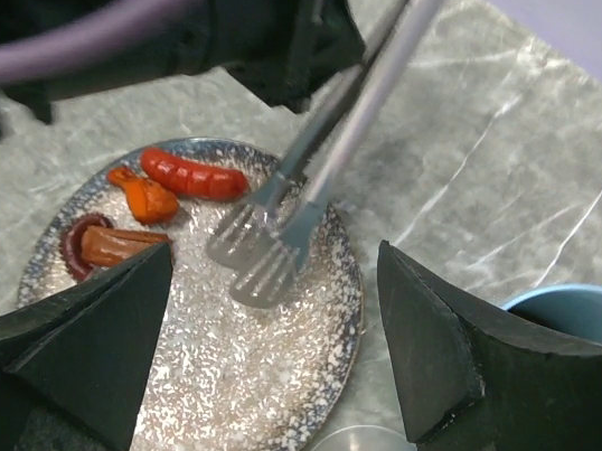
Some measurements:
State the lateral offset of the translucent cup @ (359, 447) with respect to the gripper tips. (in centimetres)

5.7 centimetres to the right.

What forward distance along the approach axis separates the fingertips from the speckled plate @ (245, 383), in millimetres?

22 millimetres.

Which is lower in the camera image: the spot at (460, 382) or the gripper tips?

The spot at (460, 382).

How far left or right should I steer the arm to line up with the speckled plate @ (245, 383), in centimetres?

2.5 centimetres to the left.

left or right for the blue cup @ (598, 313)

Right.

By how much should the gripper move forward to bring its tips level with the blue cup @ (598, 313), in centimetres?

1.0 centimetres.

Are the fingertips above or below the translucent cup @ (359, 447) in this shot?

Above.

